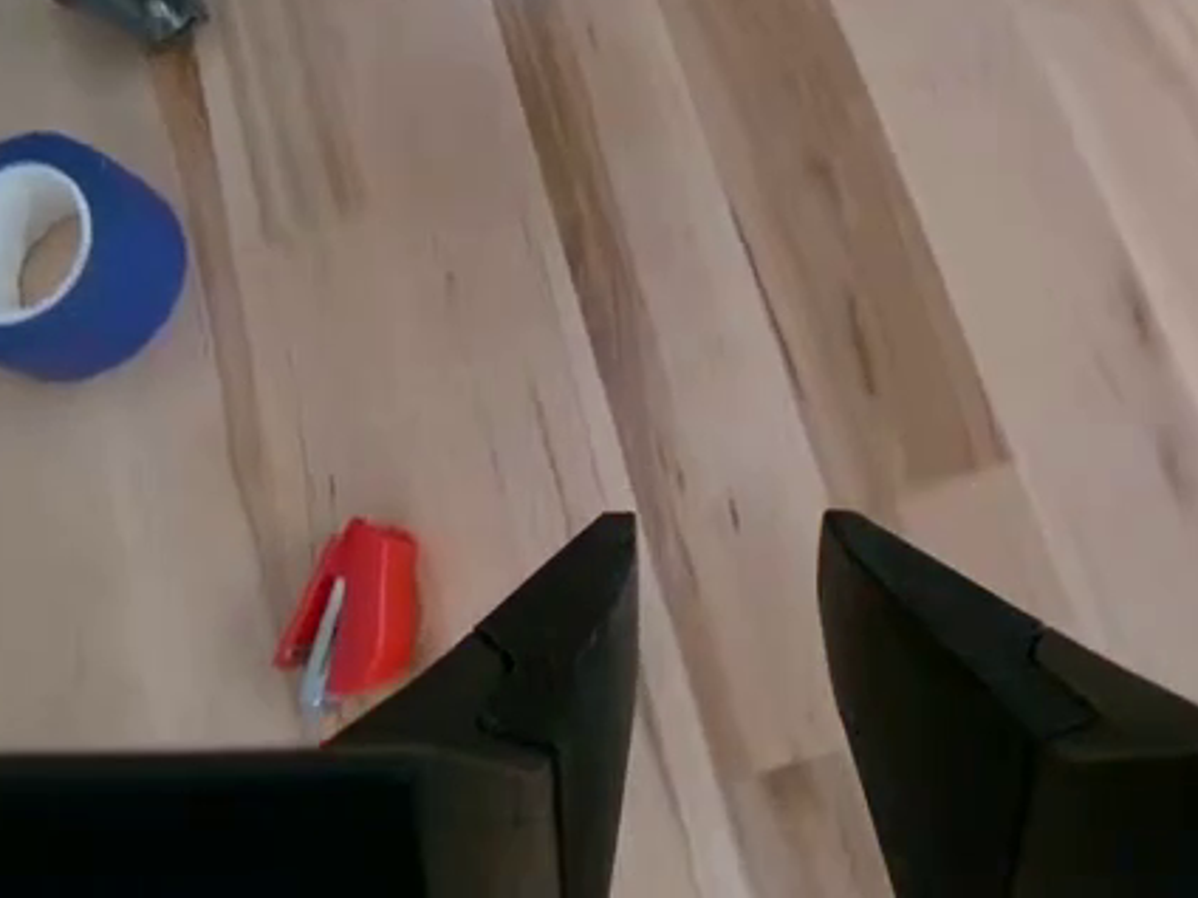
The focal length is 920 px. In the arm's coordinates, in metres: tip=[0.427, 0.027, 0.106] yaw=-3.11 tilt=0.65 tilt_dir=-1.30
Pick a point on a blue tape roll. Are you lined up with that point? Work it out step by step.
Blue tape roll: pixel (35, 179)
Going straight down, the gripper lands at: (779, 594)
Gap right in the image ~ -0.191 m
Gap up in the image ~ 0.106 m
Image right, in the arm's axes = (cos(yaw), sin(yaw)) = (cos(-3.11), sin(-3.11)) = (-1.000, -0.032)
Image up, in the arm's axes = (-sin(yaw), cos(yaw)) = (0.032, -1.000)
Move = gap right * image right + gap up * image up = -0.191 * (-1.000, -0.032) + 0.106 * (0.032, -1.000) = (0.194, -0.100) m
New position = tip + move = (0.427, 0.027) + (0.194, -0.100) = (0.621, -0.073) m
Distance to move = sqrt(0.194**2 + (-0.100)**2) = 0.218 m
Lined up (within 0.02 m)? 0.218 >= 0.02, so no
